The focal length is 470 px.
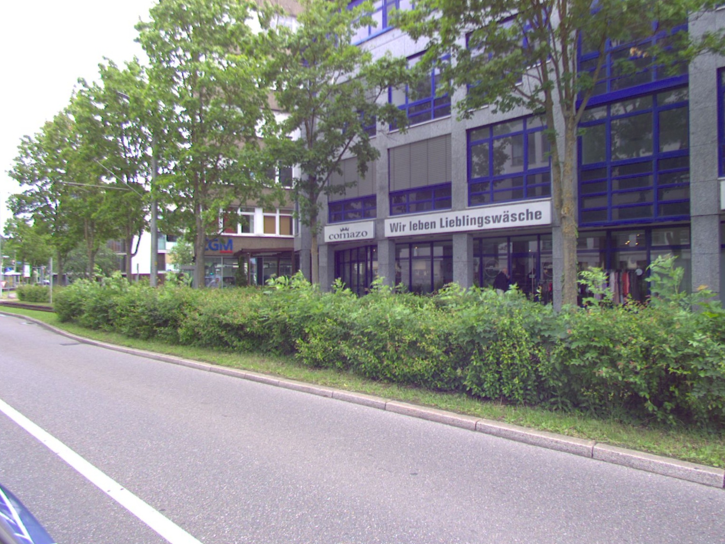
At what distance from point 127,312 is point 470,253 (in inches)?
436

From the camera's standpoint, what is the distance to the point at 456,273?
1720cm

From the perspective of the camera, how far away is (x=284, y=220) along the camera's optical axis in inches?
1313

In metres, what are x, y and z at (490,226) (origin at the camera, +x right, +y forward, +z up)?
(4.41, 16.01, 1.53)

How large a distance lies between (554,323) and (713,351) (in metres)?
1.62

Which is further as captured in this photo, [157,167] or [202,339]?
[157,167]

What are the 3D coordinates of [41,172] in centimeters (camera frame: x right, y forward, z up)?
(-2291, 3497, 695)

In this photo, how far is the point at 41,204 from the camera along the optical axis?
39018 mm

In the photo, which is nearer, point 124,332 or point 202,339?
point 202,339

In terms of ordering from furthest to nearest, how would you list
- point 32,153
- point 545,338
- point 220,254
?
point 32,153, point 220,254, point 545,338

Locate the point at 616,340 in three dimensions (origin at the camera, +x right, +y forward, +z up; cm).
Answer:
(249, 453, -65)

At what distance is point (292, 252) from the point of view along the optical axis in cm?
2781

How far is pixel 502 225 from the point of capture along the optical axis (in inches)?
619

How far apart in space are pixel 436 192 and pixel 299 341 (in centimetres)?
1172

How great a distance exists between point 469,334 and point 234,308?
567cm

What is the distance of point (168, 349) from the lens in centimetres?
1045

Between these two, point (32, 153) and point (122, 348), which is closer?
point (122, 348)

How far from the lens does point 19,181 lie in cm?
3543

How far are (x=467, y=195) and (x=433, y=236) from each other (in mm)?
2015

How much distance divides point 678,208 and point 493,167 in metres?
5.82

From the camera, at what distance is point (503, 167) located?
19.5 m

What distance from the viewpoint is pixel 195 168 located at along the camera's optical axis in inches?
803

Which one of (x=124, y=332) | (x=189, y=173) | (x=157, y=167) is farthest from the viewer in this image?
(x=157, y=167)
